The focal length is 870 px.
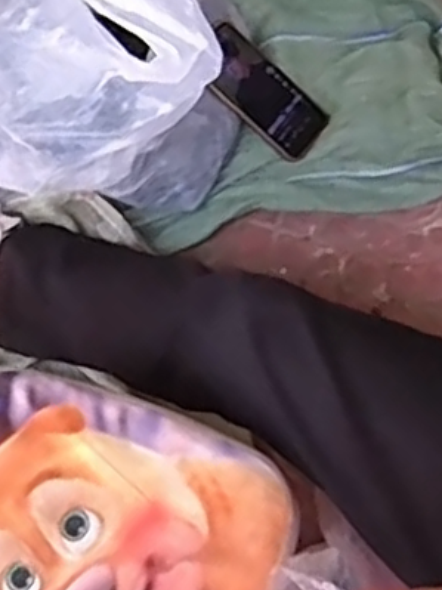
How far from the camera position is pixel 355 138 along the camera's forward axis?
947 millimetres

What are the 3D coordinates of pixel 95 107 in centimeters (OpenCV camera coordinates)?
(-11.5, -17.2, 78.4)

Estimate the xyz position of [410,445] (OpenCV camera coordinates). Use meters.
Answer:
(0.123, 0.097, 0.570)

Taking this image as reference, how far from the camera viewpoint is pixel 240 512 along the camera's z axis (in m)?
0.602

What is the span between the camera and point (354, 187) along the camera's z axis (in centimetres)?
93.2

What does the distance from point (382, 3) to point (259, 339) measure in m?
0.578

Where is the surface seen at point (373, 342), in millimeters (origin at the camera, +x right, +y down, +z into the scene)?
(105, 32, 599)

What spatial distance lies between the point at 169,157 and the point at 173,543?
16.56 inches

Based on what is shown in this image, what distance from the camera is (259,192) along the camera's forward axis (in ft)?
3.074

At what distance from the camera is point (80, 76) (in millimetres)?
782

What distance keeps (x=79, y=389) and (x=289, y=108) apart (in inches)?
18.06

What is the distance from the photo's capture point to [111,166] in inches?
32.82

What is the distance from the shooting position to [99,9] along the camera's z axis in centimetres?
78.0

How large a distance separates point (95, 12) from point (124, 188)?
0.595 feet

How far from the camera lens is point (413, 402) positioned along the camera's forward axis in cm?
57.7

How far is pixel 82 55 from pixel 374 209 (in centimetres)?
35.3

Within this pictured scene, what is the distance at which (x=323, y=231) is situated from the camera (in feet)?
3.056

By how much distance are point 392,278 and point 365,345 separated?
1.091ft

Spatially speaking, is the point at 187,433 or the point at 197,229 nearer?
the point at 187,433

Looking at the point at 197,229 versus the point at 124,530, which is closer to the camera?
the point at 124,530
